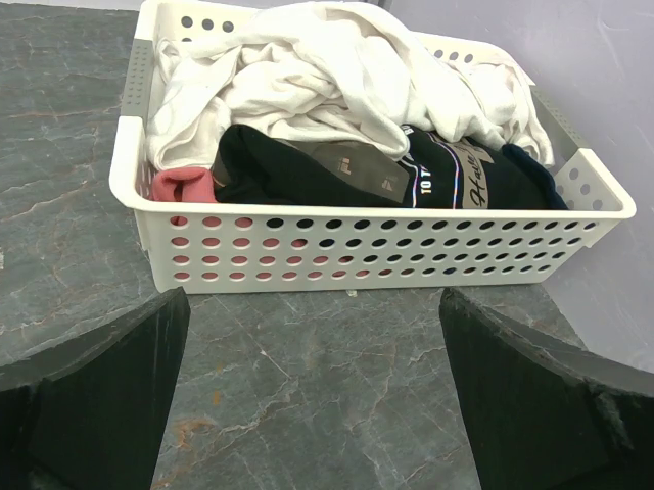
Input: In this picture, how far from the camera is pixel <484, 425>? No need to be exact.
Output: ~11 centimetres
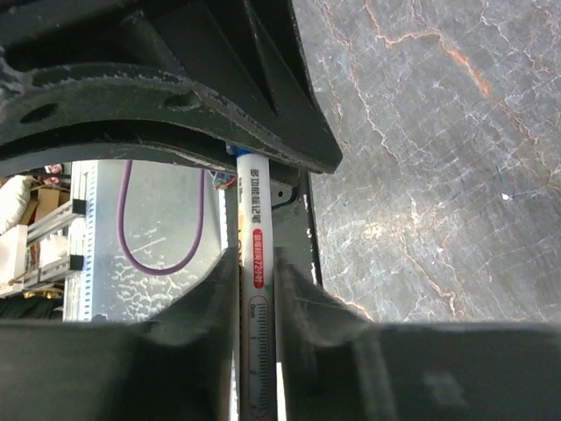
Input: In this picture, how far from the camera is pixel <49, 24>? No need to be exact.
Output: ~6 centimetres
